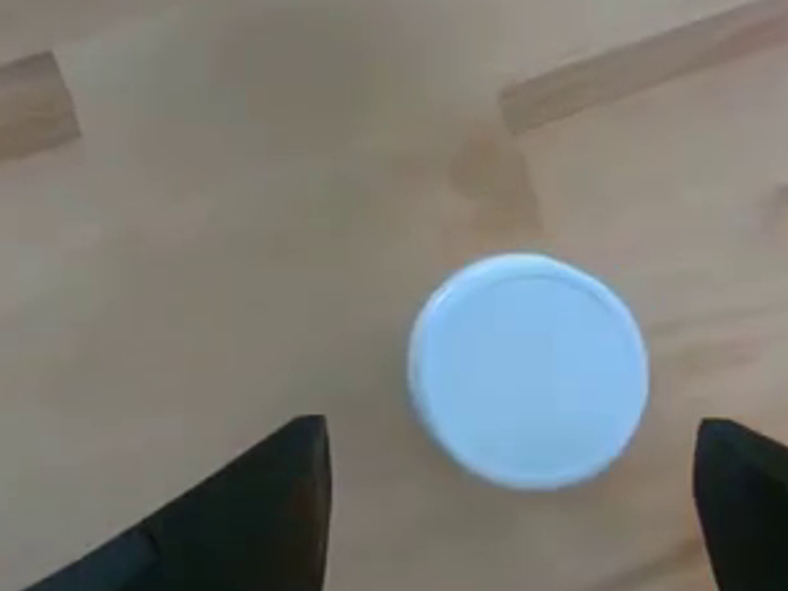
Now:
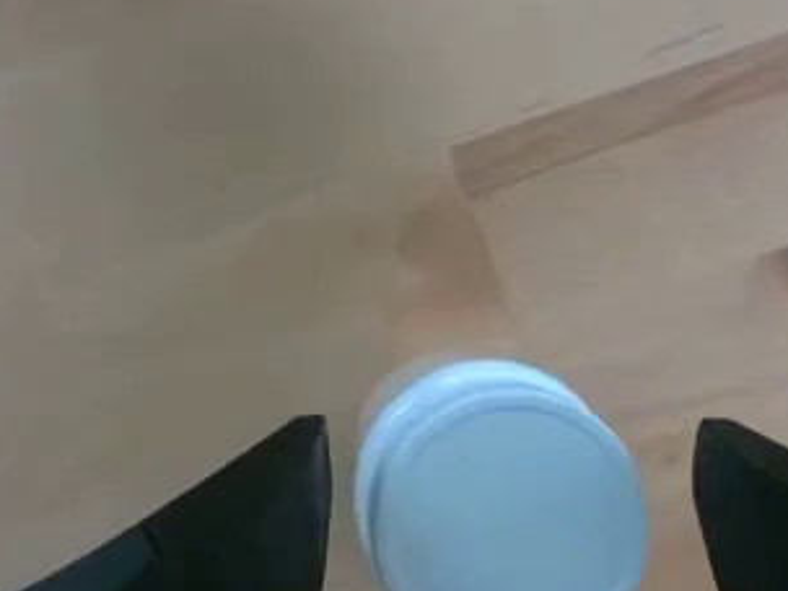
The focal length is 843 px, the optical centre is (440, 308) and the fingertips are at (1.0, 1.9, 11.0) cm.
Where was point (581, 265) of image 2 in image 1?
[615, 195]
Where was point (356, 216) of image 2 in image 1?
[413, 153]
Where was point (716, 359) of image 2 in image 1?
[738, 279]
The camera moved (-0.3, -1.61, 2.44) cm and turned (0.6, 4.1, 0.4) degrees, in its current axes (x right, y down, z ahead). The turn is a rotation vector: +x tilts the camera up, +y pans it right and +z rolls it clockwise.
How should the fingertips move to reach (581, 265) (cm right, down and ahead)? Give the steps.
Match in image 1: (615, 195)
Lens distortion: small
Without the rotation = (615, 195) rotated by (-0.6, -4.1, -0.4) degrees = (552, 204)
Parallax in y = 204 − 265 = -61 px
Pixels from centre = 204 − 308 = -104 px
Depth = (focal length × move down − pixels from centre × move ahead) ÷ parallax = (843 × (-1.61) − (-104) × 2.44) ÷ (-61) = (-1357.23 − (-253.76)) ÷ (-61) = -1103.47 ÷ (-61) = 18.1 cm
Right of the camera = (x − centre x) × depth ÷ focal length = (581 − 440) × 18.1 ÷ 843 = 3.0 cm
Down from the camera = (y − centre y) × depth ÷ focal length = (265 − 308) × 18.1 ÷ 843 = -0.9 cm
From the fingertips = (right, down, depth) − fingertips = (3.0, -0.9, 18.1) − (1.0, 1.9, 11.0) = (2.0, -2.8, 7.1) cm
Between the fingers? no
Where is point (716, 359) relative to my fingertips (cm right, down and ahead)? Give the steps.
Match in image 1: (738, 279)
Lens distortion: small
Without the rotation = (738, 279) rotated by (-0.6, -4.1, -0.4) degrees = (671, 287)
Parallax in y = 287 − 359 = -72 px
Pixels from centre = 287 − 308 = -21 px
Depth = (focal length × move down − pixels from centre × move ahead) ÷ parallax = (843 × (-1.61) − (-21) × 2.44) ÷ (-72) = (-1357.23 − (-51.24)) ÷ (-72) = -1305.99 ÷ (-72) = 18.1 cm
Right of the camera = (x − centre x) × depth ÷ focal length = (716 − 440) × 18.1 ÷ 843 = 5.9 cm
Down from the camera = (y − centre y) × depth ÷ focal length = (359 − 308) × 18.1 ÷ 843 = 1.1 cm
From the fingertips = (right, down, depth) − fingertips = (5.9, 1.1, 18.1) − (1.0, 1.9, 11.0) = (4.9, -0.8, 7.1) cm
Between the fingers? no
